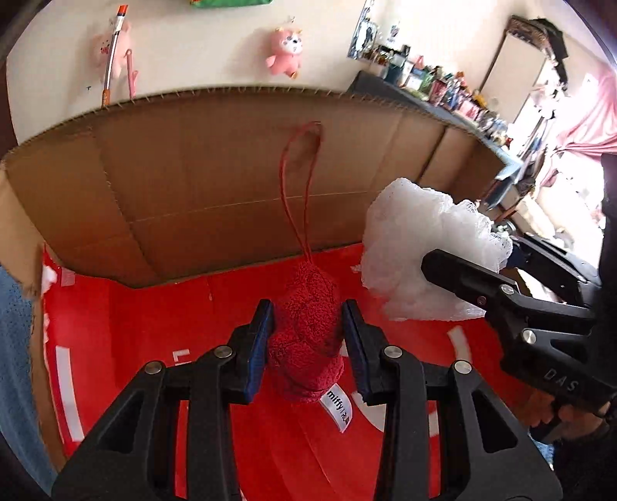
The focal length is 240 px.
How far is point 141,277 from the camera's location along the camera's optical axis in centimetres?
14.1

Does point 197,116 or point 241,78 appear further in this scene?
point 241,78

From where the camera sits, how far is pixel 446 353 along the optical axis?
178 millimetres

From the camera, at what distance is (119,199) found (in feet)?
0.293

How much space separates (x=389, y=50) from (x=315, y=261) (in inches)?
50.72

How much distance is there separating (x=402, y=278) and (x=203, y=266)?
0.133 meters

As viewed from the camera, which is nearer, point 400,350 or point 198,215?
point 400,350

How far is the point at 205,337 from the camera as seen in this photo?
148 mm

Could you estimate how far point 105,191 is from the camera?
0.082 metres

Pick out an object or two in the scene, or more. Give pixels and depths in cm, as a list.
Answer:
- pouf [420,250]: 11.2 cm
- cardboard box [215,181]: 10.9 cm
- red fluffy towel ball [304,335]: 9.6 cm

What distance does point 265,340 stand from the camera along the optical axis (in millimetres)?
94

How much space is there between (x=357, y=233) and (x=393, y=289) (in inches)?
3.43

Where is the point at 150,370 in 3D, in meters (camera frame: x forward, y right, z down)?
(0.060, -0.053, 0.043)

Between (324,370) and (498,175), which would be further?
(498,175)

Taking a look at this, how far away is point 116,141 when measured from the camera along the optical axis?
0.068m

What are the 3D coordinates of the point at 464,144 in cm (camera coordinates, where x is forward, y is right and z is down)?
(15.5, 13.3, -8.6)

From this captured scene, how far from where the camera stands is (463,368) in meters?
0.060

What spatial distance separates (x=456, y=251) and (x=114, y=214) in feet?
0.579
